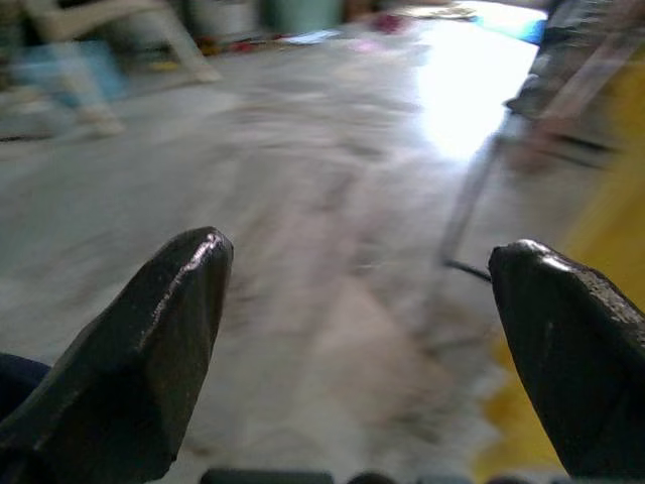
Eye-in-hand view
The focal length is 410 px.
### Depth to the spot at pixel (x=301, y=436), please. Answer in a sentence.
The depth is 0.779 m.

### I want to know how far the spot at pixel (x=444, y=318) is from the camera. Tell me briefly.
Somewhere near 0.930 m.

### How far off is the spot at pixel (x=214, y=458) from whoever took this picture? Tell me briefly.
Looks like 0.754 m.

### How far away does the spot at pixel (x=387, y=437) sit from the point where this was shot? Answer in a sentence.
It's about 0.781 m away.

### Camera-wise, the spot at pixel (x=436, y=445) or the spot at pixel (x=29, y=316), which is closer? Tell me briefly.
The spot at pixel (x=436, y=445).

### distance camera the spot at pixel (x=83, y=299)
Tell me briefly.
Depth: 0.941 m.

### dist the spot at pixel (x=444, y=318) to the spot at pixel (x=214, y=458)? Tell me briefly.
Best guess: 0.559 m.

